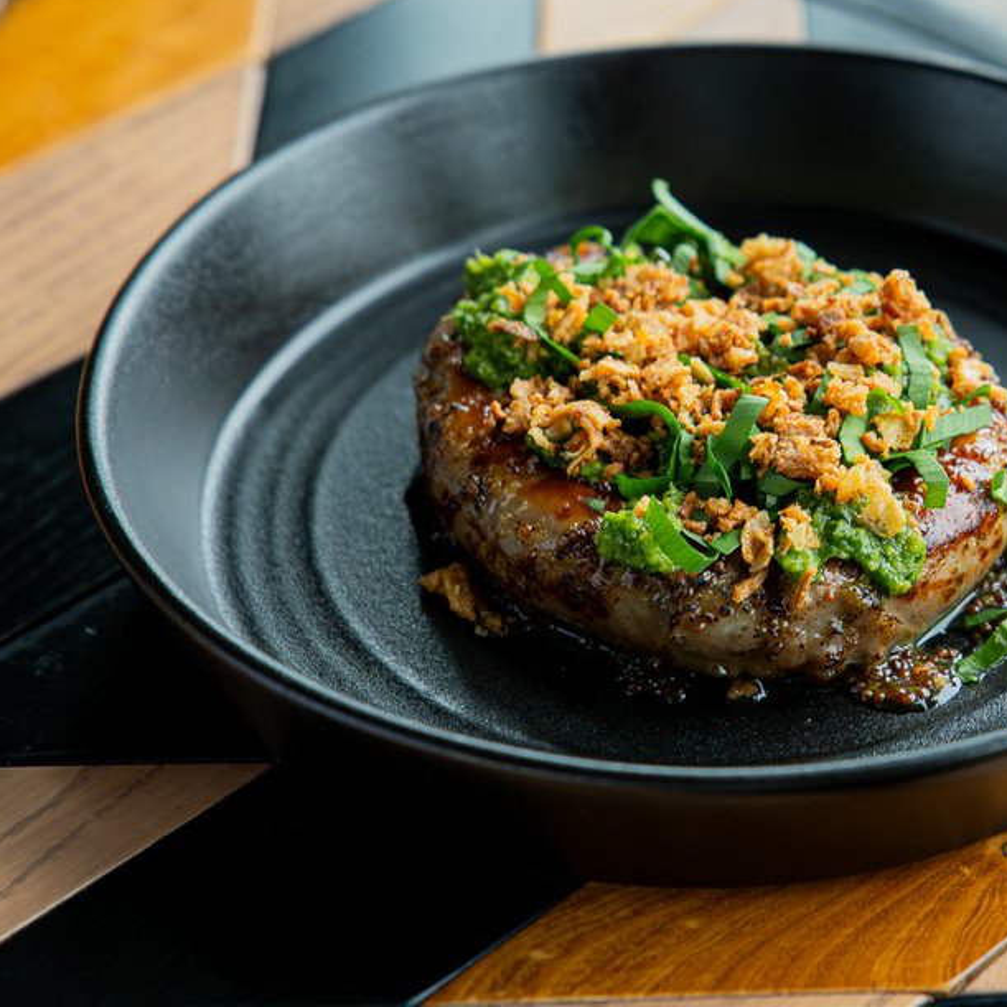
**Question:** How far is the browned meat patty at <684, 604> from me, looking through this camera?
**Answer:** 488 mm

